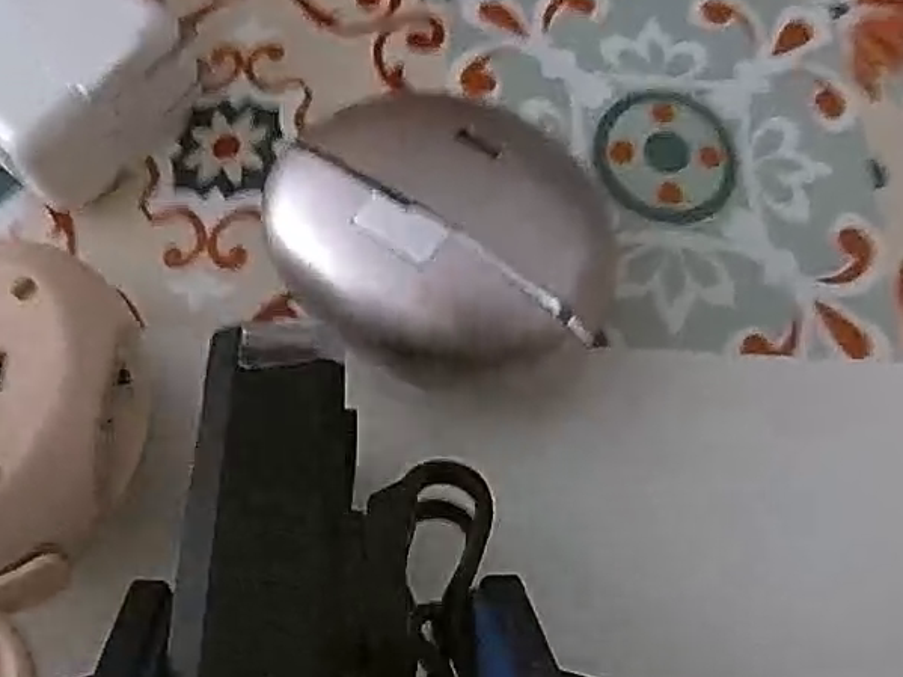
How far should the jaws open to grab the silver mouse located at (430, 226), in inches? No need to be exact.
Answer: roughly 2 in
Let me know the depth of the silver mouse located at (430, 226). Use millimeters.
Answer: 143 mm from the camera.
